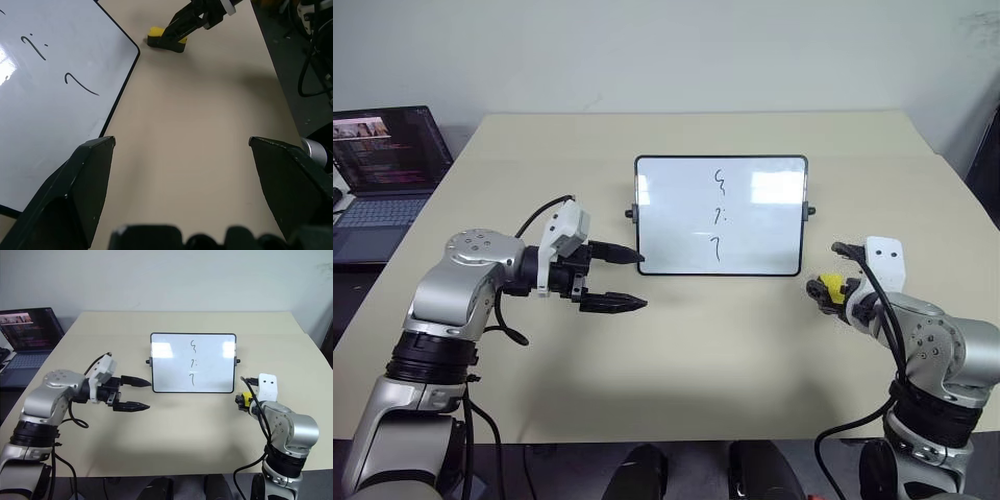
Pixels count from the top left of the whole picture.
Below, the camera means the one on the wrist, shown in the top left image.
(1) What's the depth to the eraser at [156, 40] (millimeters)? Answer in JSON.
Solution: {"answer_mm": 332}
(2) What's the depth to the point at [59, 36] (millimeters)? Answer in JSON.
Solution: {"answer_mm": 231}
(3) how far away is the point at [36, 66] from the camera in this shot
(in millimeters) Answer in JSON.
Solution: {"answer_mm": 200}
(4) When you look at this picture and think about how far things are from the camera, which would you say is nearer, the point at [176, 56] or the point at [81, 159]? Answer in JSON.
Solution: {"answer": "point at [81, 159]"}
